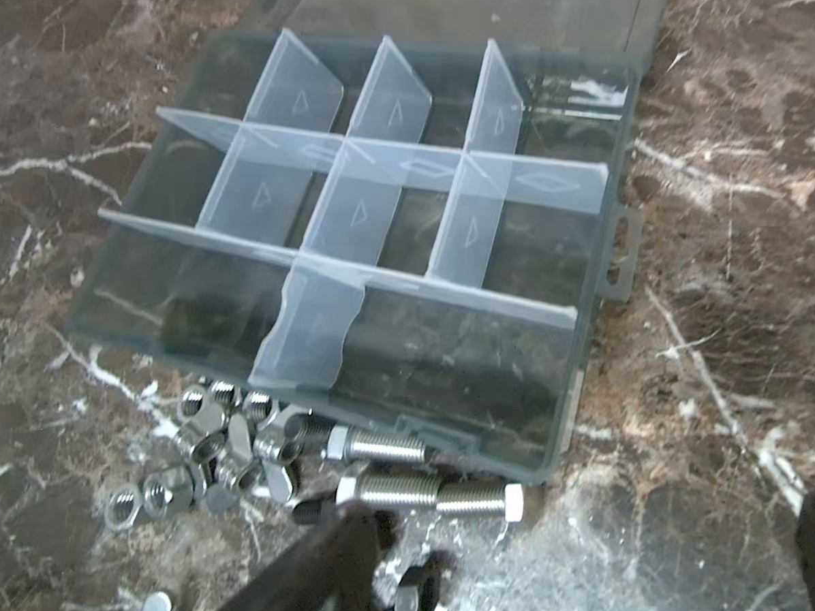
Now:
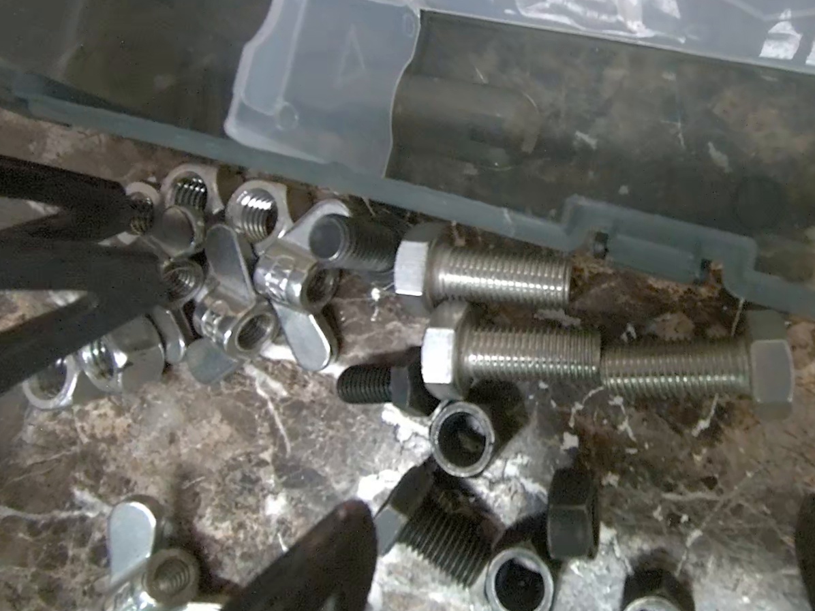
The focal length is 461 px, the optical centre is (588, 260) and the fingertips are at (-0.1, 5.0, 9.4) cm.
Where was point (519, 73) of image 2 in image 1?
[416, 320]
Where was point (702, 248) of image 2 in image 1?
[457, 441]
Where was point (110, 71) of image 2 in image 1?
[189, 313]
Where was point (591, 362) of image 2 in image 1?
[432, 498]
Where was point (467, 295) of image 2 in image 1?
[369, 457]
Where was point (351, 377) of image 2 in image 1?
[300, 508]
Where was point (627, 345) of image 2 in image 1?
[456, 486]
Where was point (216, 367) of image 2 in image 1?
[222, 502]
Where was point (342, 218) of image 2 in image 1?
[303, 415]
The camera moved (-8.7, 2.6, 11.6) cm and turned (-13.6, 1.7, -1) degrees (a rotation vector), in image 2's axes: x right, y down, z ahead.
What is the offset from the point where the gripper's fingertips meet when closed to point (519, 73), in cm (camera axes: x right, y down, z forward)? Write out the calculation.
In image 1: (416, 320)
Lens distortion: small, but non-square pixels can throw off triangulation
Estimated depth: about 15.3 cm
Right of the camera: about -2.3 cm
Down from the camera: about -5.8 cm
From the fingertips = (right, down, depth) - fingertips = (-2.3, -5.8, 15.3) - (-0.1, 5.0, 9.4) = (-2.2, -10.8, 5.9) cm
Between the fingers? no
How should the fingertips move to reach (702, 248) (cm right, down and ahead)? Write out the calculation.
In image 1: (457, 441)
Lens distortion: small
Without the rotation = (457, 441) rotated by (13.6, -1.7, 1) degrees = (448, 322)
Parallax in x = 448 - 702 = -254 px
Pixels from centre = 448 - 588 = -140 px
Depth = (focal length * move right - pixels from centre * move ahead) / parallax = (461 * (-8.7) - (-140) * 11.6) / (-254) = (-4010.7 - (-1624)) / (-254) = -2386.7 / (-254) = 9.4 cm
Right of the camera = (x - centre x) * depth / focal length = (702 - 588) * 9.4 / 461 = 2.3 cm
Down from the camera = (y - centre y) * depth / focal length = (248 - 260) * 9.4 / 461 = -0.2 cm
From the fingertips = (right, down, depth) - fingertips = (2.3, -0.2, 9.4) - (-0.1, 5.0, 9.4) = (2.4, -5.2, 0.0) cm
Between the fingers? no
